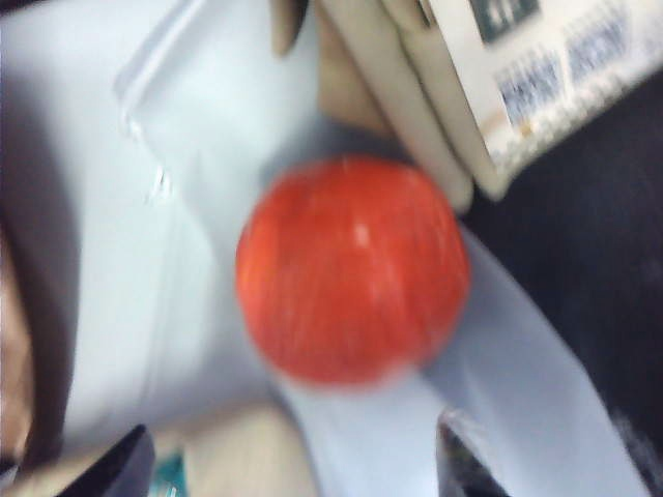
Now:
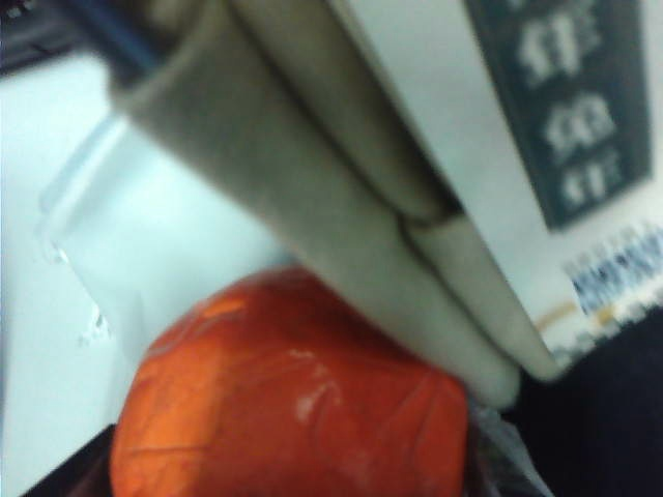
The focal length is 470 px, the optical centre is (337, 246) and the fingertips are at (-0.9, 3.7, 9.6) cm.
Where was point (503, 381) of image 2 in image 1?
[460, 184]
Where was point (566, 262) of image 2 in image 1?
[496, 73]
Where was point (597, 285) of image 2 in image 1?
[517, 98]
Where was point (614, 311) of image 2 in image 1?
[532, 125]
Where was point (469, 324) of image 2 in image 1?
[437, 125]
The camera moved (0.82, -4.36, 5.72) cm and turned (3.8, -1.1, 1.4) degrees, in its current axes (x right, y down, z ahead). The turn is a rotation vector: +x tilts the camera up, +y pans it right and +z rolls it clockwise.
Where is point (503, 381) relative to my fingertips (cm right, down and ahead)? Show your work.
Same point in image 1: (460, 184)
Lens distortion: small
With the camera's turn undone = (460, 184) rotated by (-3.8, 1.1, -1.4) degrees = (468, 212)
Disparity in y = 212 - 381 = -169 px
Pixels from centre = 212 - 246 = -34 px
Depth = (focal length * move down - pixels from centre * move ahead) / disparity = (470 * (-4.36) - (-34) * 5.72) / (-169) = (-2049.2 - (-194.48)) / (-169) = -1854.72 / (-169) = 11.0 cm
Right of the camera = (x - centre x) * depth / focal length = (503 - 337) * 11.0 / 470 = 3.9 cm
Down from the camera = (y - centre y) * depth / focal length = (381 - 246) * 11.0 / 470 = 3.2 cm
Offset = (right, down, depth) - fingertips = (3.9, 3.2, 11.0) - (-0.9, 3.7, 9.6) = (4.8, -0.5, 1.4) cm
Between the fingers? no
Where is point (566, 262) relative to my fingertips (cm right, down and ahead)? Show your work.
Same point in image 1: (496, 73)
Lens distortion: small
With the camera's turn undone = (496, 73) rotated by (-3.8, 1.1, -1.4) degrees = (499, 103)
Disparity in y = 103 - 262 = -159 px
Pixels from centre = 103 - 246 = -143 px
Depth = (focal length * move down - pixels from centre * move ahead) / disparity = (470 * (-4.36) - (-143) * 5.72) / (-159) = (-2049.2 - (-817.96)) / (-159) = -1231.24 / (-159) = 7.7 cm
Right of the camera = (x - centre x) * depth / focal length = (566 - 337) * 7.7 / 470 = 3.8 cm
Down from the camera = (y - centre y) * depth / focal length = (262 - 246) * 7.7 / 470 = 0.3 cm
Offset = (right, down, depth) - fingertips = (3.8, 0.3, 7.7) - (-0.9, 3.7, 9.6) = (4.7, -3.4, -1.9) cm
Between the fingers? no
